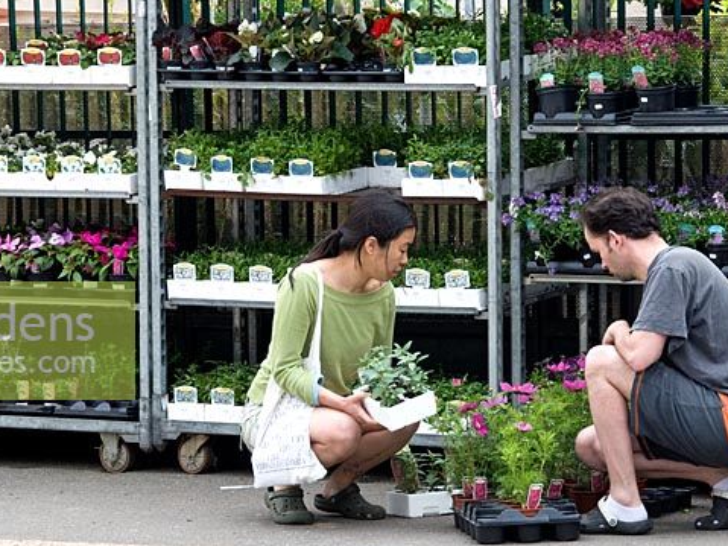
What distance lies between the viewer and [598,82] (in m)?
14.1

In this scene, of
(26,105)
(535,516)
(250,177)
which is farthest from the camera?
(26,105)

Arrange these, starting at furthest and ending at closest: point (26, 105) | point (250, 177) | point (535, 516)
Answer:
point (26, 105) > point (250, 177) > point (535, 516)

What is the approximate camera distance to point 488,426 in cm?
1318

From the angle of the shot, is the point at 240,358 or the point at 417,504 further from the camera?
the point at 240,358

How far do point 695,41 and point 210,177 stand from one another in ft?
7.78

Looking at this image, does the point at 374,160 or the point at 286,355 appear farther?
the point at 374,160

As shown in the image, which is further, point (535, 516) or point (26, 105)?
point (26, 105)

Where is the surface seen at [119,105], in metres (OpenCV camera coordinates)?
(-1.38, -0.94, 17.68)

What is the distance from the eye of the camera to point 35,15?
54.1 ft

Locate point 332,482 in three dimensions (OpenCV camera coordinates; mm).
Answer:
(-135, 889, 13334)

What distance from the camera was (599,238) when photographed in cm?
1259

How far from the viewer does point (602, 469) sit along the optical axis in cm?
1308

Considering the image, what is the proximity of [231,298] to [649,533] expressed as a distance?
10.0ft

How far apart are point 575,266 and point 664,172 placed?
1.58 m

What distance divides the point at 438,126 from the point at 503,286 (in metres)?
1.05

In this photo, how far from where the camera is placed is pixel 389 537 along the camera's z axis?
42.1ft

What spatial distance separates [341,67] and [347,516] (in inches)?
94.3

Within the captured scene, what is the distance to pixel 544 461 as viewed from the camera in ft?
42.5

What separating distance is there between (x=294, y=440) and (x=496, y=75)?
2.23m

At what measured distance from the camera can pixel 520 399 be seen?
13925 millimetres

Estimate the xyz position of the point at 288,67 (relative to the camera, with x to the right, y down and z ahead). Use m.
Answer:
(-0.36, -0.97, 14.82)

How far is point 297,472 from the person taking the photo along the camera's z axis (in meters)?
12.9
